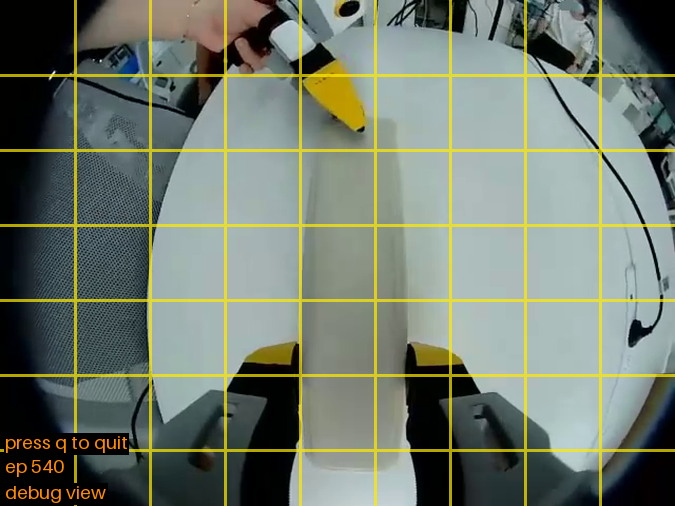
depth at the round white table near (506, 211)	143 mm
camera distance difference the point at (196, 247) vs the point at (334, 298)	64 mm
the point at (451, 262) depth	140 mm
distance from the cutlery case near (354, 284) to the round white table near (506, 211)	136 mm
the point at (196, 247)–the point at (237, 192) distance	64 mm
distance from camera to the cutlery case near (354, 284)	109 mm
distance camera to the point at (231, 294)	155 mm
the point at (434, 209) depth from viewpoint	152 mm
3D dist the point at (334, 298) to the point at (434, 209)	97 mm
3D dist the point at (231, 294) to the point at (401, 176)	161 mm
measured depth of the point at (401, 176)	161 mm
